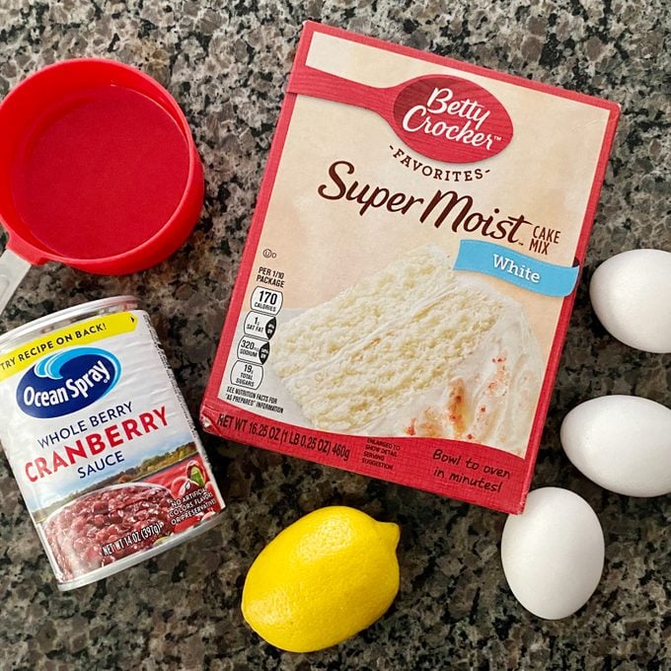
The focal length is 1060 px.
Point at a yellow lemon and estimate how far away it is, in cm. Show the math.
Position in the image: (323, 579)
Endpoints: (252, 627), (398, 528)
Size in the image = sqrt((398 - 252)^2 + (627 - 528)^2) = 176 px
True size ≈ 7.9 cm
Depth = focal length * true size / size in the image = 1060 * 7.9 / 176 = 47.6 cm
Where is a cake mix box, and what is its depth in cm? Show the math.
Position in the image: (410, 267)
Endpoints: (363, 473), (458, 62)
Size in the image = sqrt((458 - 363)^2 + (473 - 62)^2) = 422 px
True size ≈ 19.3 cm
Depth = focal length * true size / size in the image = 1060 * 19.3 / 422 = 48.5 cm
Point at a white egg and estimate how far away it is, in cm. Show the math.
Position in the image: (553, 553)
Endpoints: (550, 619), (556, 487)
Size in the image = sqrt((556 - 550)^2 + (619 - 487)^2) = 132 px
True size ≈ 6.0 cm
Depth = focal length * true size / size in the image = 1060 * 6.0 / 132 = 48.2 cm
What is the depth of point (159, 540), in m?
0.460
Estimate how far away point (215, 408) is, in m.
0.485
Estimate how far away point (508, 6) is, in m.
0.528
